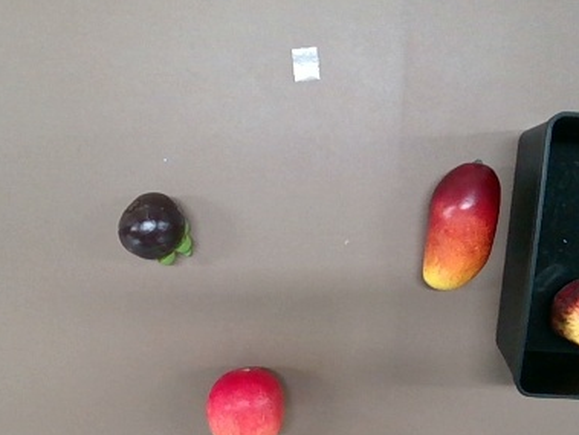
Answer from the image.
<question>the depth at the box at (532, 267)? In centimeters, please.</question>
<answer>49.0</answer>
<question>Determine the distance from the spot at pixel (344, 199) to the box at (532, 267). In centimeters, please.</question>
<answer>18.6</answer>
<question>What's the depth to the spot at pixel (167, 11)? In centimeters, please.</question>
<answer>57.3</answer>
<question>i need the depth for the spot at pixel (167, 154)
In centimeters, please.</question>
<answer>58.7</answer>
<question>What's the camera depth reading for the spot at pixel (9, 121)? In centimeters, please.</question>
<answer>59.5</answer>
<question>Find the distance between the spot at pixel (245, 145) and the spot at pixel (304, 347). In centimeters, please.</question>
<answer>21.0</answer>
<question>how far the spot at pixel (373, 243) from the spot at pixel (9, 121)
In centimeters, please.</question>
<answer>37.3</answer>
